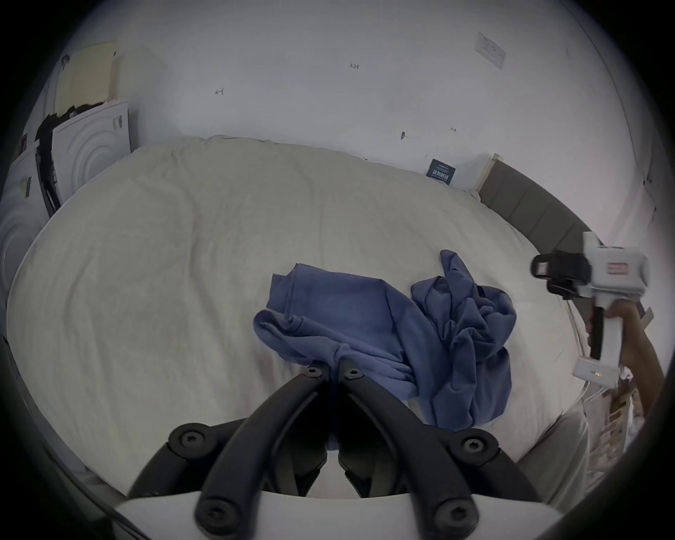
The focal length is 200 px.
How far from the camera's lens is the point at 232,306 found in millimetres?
209

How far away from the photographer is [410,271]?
329 millimetres

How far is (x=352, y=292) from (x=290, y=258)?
0.345 feet

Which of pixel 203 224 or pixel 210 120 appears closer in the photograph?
pixel 203 224

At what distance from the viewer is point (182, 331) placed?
16.9 cm

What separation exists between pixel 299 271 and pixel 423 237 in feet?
1.016

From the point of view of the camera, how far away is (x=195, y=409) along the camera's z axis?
12.4cm

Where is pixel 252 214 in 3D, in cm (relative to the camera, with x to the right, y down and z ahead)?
(-15.4, -10.1, 33.0)

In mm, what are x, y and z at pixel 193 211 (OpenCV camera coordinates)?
(-265, -110, 297)

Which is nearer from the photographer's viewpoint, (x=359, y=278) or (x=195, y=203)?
(x=359, y=278)

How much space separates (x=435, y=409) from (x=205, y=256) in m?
0.345

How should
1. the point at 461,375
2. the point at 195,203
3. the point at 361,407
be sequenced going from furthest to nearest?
the point at 195,203 > the point at 461,375 > the point at 361,407

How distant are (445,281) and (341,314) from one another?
0.176 meters

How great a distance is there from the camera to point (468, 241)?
47.7 cm

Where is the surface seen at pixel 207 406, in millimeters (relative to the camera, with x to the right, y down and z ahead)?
(-120, 125, 131)

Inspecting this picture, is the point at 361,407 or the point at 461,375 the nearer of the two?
the point at 361,407

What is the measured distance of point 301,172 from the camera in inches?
20.73

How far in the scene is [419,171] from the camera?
993 millimetres

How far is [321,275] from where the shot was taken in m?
0.240

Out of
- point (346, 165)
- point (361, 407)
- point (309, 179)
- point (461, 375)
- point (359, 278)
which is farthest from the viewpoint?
point (346, 165)

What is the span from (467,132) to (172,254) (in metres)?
1.364

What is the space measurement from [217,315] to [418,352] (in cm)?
23.0

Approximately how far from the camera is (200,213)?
0.300 meters
